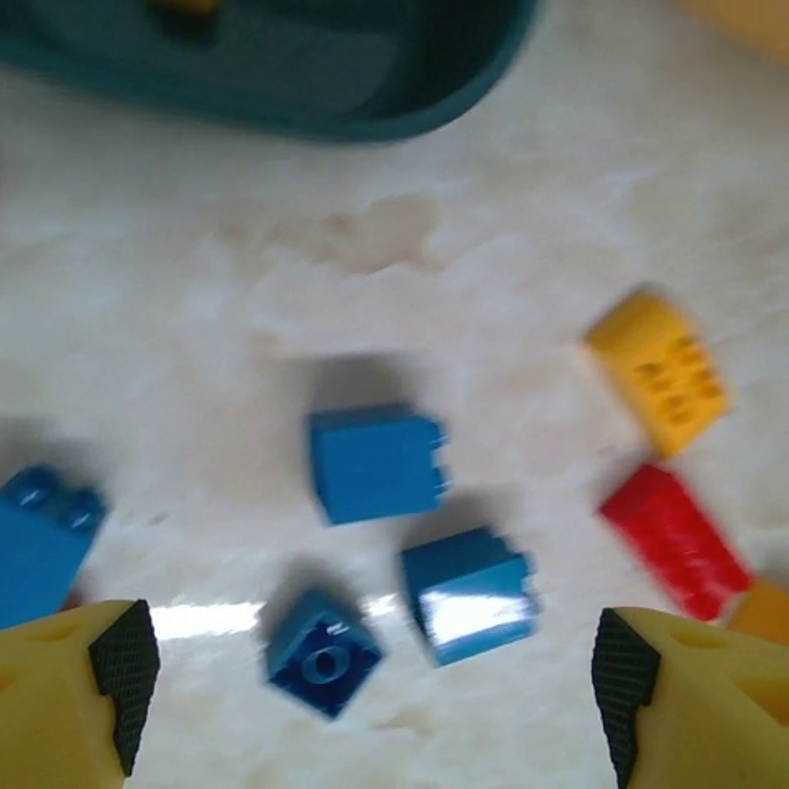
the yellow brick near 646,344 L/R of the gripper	Right
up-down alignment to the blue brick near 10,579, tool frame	Down 0.058 m
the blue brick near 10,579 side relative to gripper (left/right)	Left
